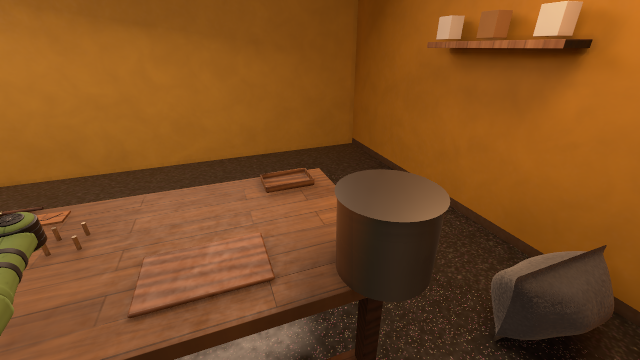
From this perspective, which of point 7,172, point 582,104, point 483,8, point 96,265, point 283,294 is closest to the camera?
point 283,294

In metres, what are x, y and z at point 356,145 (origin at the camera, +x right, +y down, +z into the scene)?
(0.634, -0.600, 4.938)

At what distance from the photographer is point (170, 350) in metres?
0.77

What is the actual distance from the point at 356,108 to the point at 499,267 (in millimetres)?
3232

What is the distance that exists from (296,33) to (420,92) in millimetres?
2010

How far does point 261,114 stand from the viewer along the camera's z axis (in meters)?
4.33

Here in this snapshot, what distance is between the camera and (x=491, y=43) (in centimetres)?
208.6

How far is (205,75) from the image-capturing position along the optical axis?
3856 millimetres

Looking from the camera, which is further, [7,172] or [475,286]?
[7,172]

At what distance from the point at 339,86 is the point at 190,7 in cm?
228.2

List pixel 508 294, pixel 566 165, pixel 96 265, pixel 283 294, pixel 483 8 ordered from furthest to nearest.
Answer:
pixel 483 8 > pixel 566 165 > pixel 508 294 > pixel 96 265 > pixel 283 294

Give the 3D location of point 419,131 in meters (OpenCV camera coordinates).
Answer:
(1.173, -0.572, 3.349)

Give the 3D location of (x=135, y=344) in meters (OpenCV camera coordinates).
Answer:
(-0.495, 0.441, 0.762)

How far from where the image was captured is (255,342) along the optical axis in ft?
5.47

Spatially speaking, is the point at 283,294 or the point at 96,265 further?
the point at 96,265

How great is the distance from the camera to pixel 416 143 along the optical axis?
3.43 m

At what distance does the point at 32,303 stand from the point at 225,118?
355.8 centimetres

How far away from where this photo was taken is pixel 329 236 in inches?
46.83

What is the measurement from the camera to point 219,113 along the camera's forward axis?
161.84 inches

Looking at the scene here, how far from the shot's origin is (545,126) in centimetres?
206.1

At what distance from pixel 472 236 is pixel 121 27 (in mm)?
4453

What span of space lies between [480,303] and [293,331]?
1.26m

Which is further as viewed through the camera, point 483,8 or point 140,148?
point 140,148
